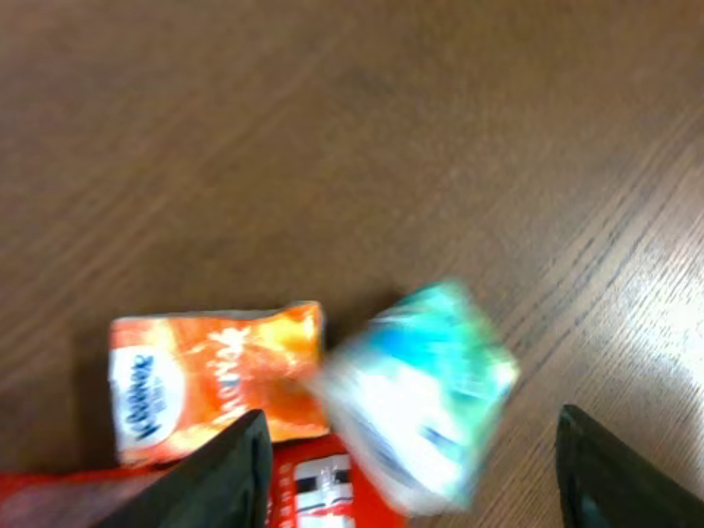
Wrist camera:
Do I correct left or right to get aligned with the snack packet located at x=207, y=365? Left.
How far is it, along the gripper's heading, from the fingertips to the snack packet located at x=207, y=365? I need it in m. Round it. 0.07 m.
